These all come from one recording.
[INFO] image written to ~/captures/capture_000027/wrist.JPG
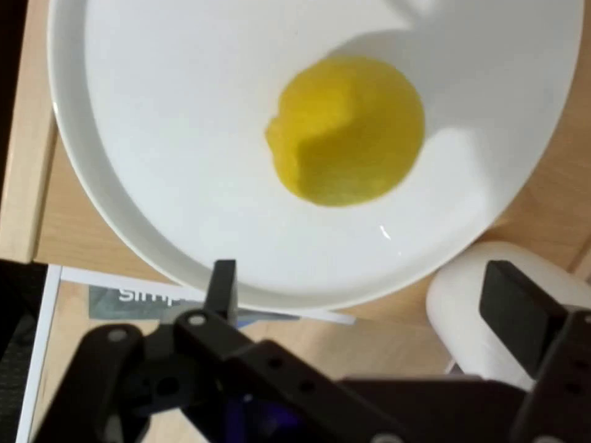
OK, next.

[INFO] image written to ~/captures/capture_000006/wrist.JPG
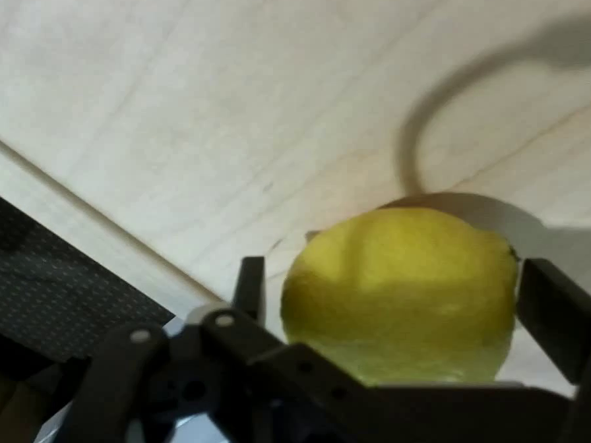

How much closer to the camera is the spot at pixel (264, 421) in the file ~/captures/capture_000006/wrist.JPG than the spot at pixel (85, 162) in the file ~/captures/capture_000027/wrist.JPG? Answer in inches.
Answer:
4.6
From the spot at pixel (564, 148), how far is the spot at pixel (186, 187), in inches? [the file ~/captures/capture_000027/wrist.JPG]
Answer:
9.3
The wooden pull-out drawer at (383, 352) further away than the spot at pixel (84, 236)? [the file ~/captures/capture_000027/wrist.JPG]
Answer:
Yes
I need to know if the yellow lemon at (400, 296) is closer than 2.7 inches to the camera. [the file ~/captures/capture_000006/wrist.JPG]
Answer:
No
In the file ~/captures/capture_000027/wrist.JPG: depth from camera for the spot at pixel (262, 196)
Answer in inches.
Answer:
9.9
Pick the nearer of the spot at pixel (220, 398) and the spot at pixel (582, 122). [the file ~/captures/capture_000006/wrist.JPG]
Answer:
spot at pixel (220, 398)
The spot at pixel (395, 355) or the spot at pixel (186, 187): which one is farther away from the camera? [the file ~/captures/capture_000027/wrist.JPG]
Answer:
spot at pixel (395, 355)
